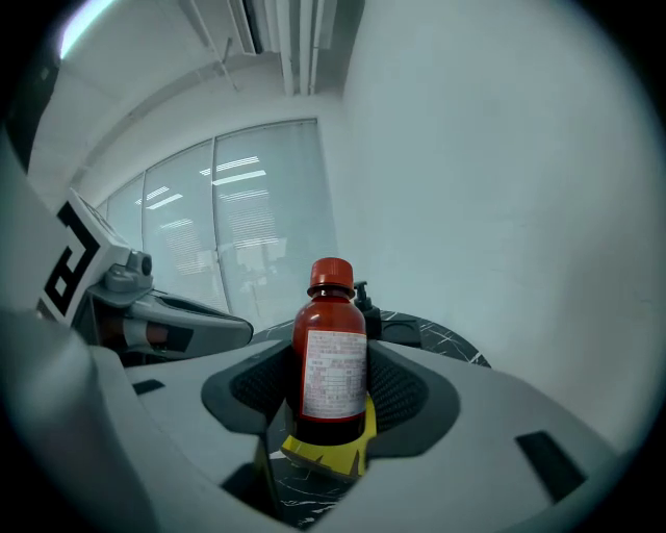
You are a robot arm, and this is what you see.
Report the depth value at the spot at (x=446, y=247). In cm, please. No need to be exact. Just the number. 48
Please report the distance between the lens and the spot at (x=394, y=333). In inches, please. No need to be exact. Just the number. 14
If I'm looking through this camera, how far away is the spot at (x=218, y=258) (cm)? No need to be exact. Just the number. 128
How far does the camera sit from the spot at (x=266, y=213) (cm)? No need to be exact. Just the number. 129
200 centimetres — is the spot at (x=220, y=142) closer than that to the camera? yes
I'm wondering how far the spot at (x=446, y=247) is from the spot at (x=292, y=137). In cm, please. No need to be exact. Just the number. 155
